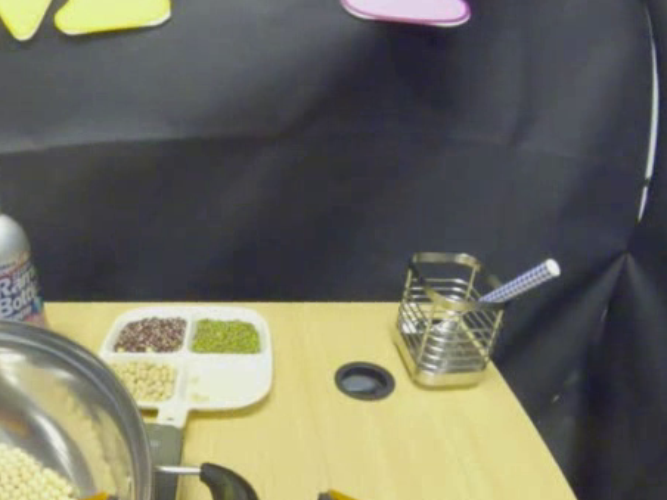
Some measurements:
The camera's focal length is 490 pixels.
Input: Which has the lower depth value, the spot at pixel (x=434, y=49) or the sorting tray located at (x=195, y=362)?
Output: sorting tray located at (x=195, y=362)
Input: Which has the lower depth value, the spot at pixel (x=300, y=115) or the spot at pixel (x=413, y=266)?
Output: spot at pixel (x=413, y=266)
Input: Which has the lower depth value, the spot at pixel (x=595, y=481) or the spot at pixel (x=36, y=14)?
Output: spot at pixel (x=36, y=14)
Input: Which has the lower depth value, the spot at pixel (x=130, y=369) or the spot at pixel (x=444, y=201)?
Output: spot at pixel (x=130, y=369)
Input: Can you estimate how far the spot at pixel (x=444, y=201) is from the sorting tray located at (x=195, y=362)? Report lengths in centimetres.
Output: 43.0
Input: Quick check: how far is the spot at pixel (x=434, y=49) from the spot at pixel (x=130, y=369)? Report lengths in centimetres.
Output: 57.2
